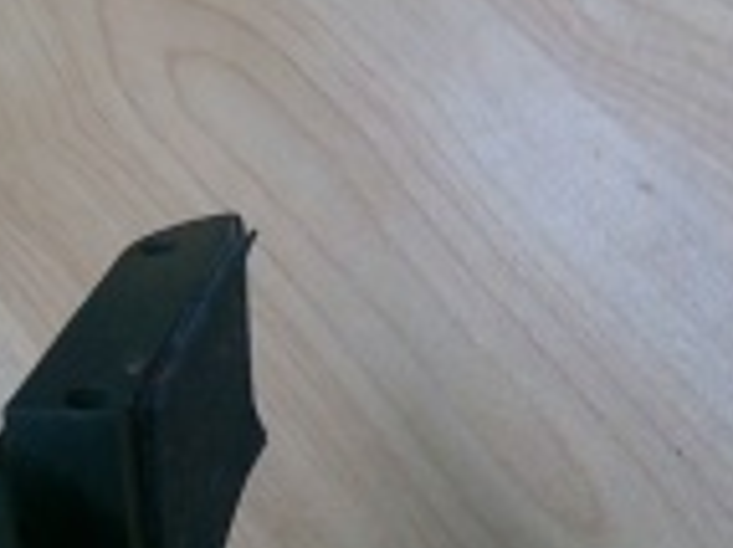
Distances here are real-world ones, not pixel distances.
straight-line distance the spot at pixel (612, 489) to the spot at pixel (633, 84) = 0.066 m
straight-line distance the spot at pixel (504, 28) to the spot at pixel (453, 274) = 0.046 m
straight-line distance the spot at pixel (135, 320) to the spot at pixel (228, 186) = 0.093 m
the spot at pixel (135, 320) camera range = 0.084 m
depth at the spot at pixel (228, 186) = 0.175 m
